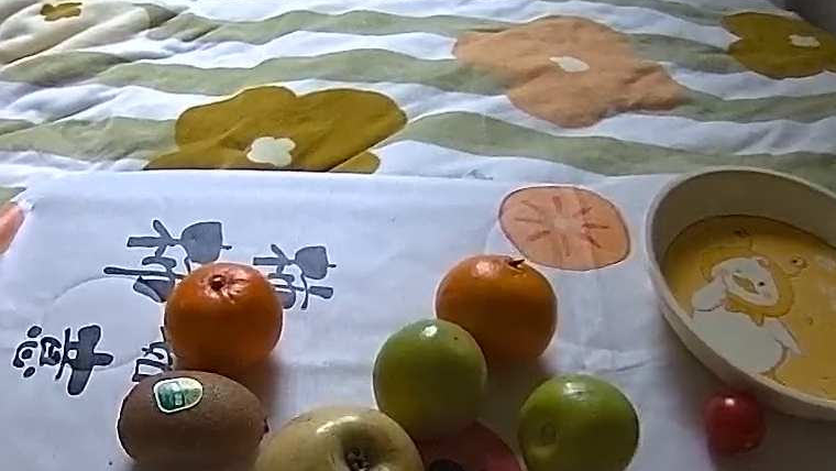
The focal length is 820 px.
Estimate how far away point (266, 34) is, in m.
1.057
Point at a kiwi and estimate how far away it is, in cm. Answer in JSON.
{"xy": [185, 418], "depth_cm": 35.0}
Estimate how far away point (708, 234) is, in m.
0.468
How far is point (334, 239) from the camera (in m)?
0.483
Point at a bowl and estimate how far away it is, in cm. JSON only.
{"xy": [826, 308], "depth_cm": 42.2}
